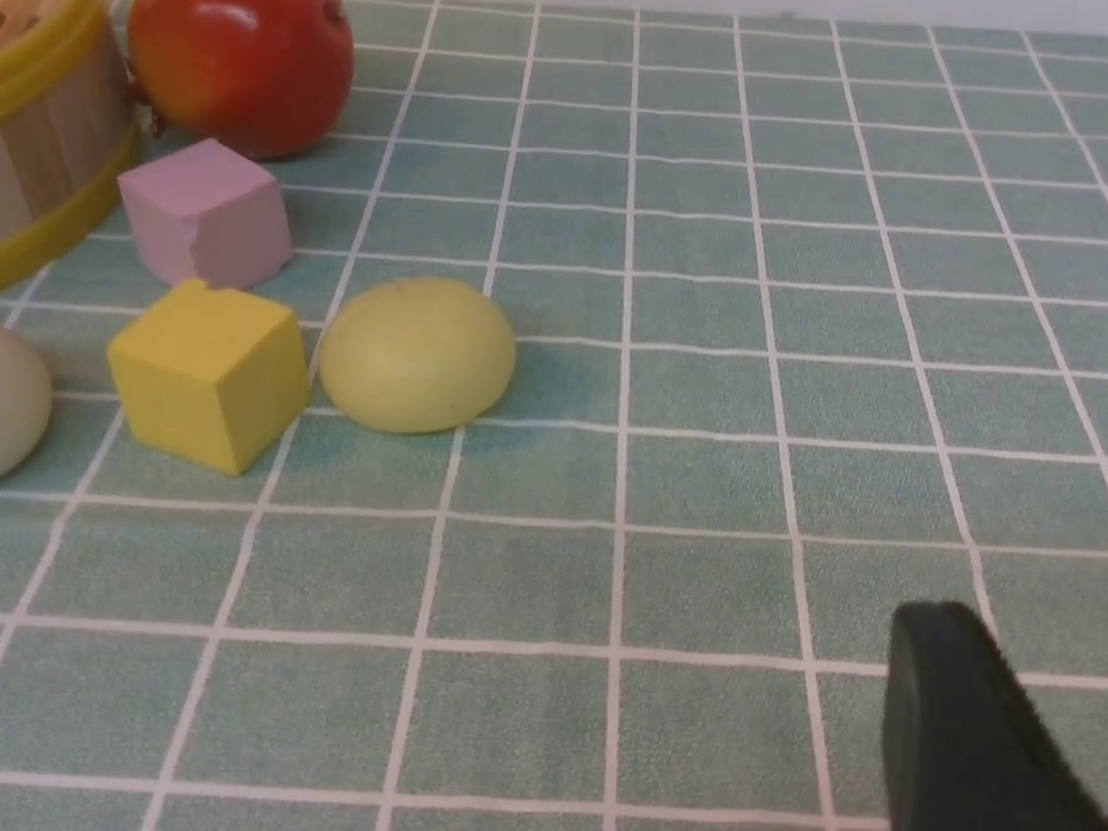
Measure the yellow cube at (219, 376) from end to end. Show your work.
True size: about 5.4 cm
Endpoints: (113, 339), (305, 407)
Size in pixels = sqrt((305 - 113)^2 + (407 - 339)^2) = 204 px
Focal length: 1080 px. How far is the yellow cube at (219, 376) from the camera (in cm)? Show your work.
Distance = focal length * true size / size in pixels = 1080 * 5.4 / 204 = 28.6 cm
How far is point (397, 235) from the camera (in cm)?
39.7
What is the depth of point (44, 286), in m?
0.360
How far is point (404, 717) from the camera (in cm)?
25.1
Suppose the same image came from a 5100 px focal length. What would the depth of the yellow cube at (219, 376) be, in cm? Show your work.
Distance = focal length * true size / size in pixels = 5100 * 5.4 / 204 = 135.0 cm
